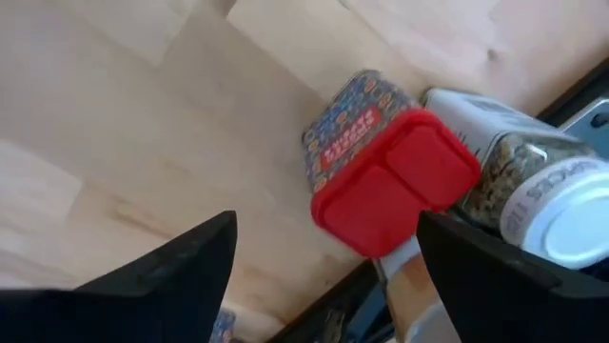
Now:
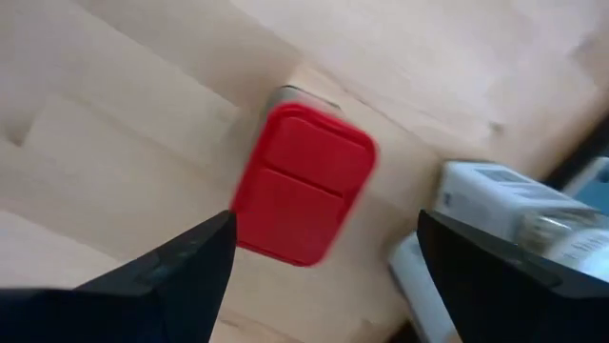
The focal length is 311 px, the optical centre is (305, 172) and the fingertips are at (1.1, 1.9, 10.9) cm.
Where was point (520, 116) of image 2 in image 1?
[521, 46]
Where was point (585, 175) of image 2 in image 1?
[580, 117]
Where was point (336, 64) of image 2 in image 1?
out of view
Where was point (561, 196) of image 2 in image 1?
[549, 128]
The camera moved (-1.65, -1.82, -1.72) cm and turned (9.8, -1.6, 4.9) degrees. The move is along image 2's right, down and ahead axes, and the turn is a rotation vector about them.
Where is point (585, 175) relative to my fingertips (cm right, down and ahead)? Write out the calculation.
Match in image 1: (580, 117)
Lens distortion: small, but there's too little parallax to triangulate reliably
Depth by eye ≈ 19.9 cm
Right of the camera ≈ 18.2 cm
Down from the camera ≈ 0.2 cm
Offset = (right, down, depth) - fingertips = (18.2, 0.2, 19.9) - (1.1, 1.9, 10.9) = (17.1, -1.7, 9.0) cm
If I closed now, would that point be between the fingertips? no
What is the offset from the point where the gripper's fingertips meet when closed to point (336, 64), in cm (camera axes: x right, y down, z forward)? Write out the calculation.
Match in image 1: out of view, so can't triangulate
Depth by eye ≈ 18.8 cm
Right of the camera = (x - centre x) × depth / focal length = (336 - 305) × 18.8 / 311 = 1.9 cm
Down from the camera = (y - centre y) × depth / focal length = (64 - 172) × 18.8 / 311 = -6.5 cm
Offset = (right, down, depth) - fingertips = (1.9, -6.5, 18.8) - (1.1, 1.9, 10.9) = (0.8, -8.4, 7.9) cm
If I closed now, would that point be between the fingertips? no
